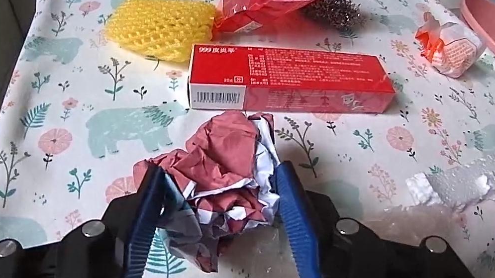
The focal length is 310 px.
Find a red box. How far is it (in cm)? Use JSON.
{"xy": [230, 77], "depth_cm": 18.4}
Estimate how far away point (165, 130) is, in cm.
18.3
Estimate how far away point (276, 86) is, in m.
0.18
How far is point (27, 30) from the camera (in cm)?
92.4
